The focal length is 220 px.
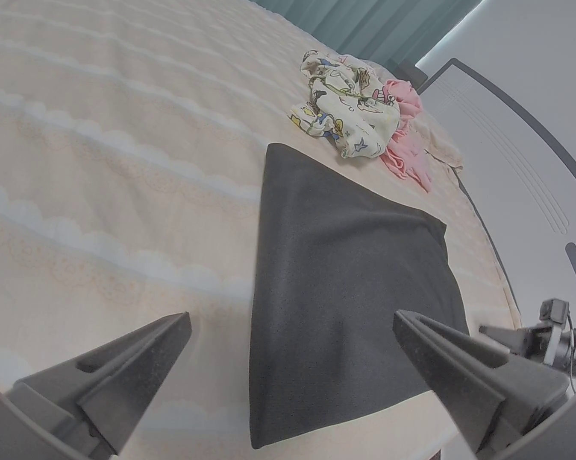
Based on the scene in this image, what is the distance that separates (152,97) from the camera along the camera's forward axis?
16.2cm

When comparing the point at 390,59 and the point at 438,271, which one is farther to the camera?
the point at 390,59

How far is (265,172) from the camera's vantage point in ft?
0.614

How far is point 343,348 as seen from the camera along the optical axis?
13.6cm

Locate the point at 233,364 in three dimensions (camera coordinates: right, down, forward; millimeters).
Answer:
(-30, 75, 112)

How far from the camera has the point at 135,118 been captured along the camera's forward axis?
144 mm

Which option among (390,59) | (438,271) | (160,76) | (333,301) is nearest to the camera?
(333,301)

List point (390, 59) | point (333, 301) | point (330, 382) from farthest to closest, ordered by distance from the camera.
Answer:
1. point (390, 59)
2. point (333, 301)
3. point (330, 382)

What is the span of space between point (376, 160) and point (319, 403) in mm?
378

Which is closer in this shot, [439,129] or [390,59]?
[439,129]

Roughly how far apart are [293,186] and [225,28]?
428mm

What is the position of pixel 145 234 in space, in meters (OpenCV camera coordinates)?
(-0.084, 0.004, 0.118)

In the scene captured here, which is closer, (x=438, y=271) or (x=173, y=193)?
(x=173, y=193)

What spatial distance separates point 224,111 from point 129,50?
146 mm

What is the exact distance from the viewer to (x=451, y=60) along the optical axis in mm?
894

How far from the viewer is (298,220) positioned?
0.164m

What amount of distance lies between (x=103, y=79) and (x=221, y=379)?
0.841 ft

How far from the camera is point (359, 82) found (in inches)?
14.67

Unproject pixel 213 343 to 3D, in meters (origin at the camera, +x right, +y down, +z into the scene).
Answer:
(-0.041, 0.063, 0.112)

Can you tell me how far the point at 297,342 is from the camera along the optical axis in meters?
0.121

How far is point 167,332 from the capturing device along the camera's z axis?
78mm

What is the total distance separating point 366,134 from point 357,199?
10.7cm

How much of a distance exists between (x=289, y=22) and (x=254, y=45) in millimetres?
721
